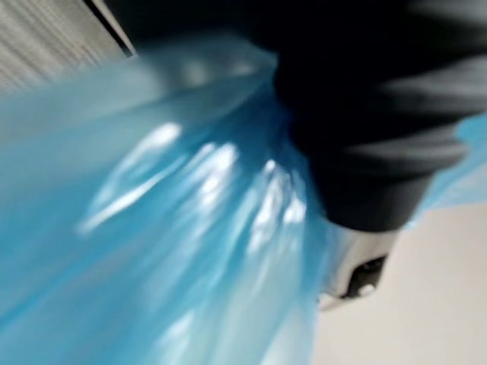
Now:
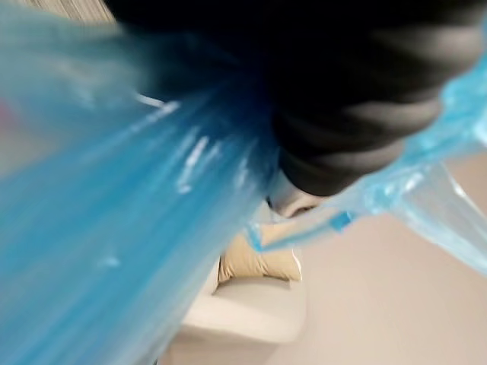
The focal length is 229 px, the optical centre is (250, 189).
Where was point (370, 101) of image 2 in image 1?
on the gripper
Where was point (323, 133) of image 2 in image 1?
on the gripper
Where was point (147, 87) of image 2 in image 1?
moved
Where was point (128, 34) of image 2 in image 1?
on the gripper
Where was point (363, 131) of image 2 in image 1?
on the gripper
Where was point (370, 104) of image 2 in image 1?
on the gripper
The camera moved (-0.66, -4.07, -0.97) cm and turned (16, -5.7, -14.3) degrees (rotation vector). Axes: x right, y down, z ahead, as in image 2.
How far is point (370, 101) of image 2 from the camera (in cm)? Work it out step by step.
In image 1: it moves with the camera, so can't triangulate
Depth ≈ 4.7 cm
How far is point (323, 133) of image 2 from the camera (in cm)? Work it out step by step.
In image 1: it moves with the camera, so can't triangulate
Depth ≈ 5.3 cm
